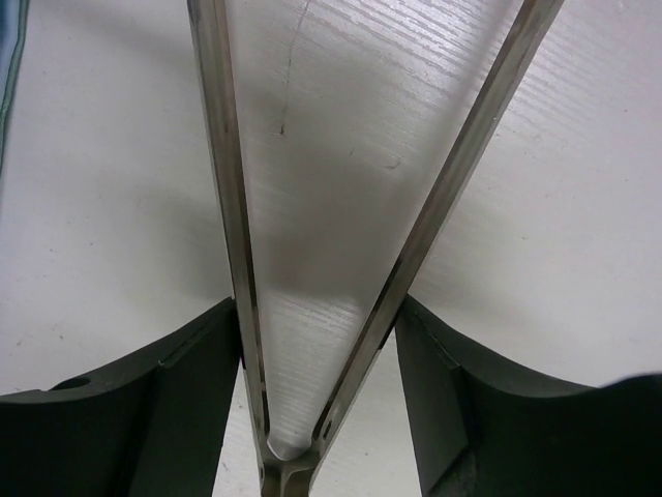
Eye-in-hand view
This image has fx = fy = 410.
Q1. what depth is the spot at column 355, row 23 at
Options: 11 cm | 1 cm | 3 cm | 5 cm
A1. 11 cm

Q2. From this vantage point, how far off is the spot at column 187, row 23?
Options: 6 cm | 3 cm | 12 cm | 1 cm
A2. 12 cm

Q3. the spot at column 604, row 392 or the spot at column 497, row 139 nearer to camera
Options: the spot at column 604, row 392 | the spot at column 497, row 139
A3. the spot at column 604, row 392

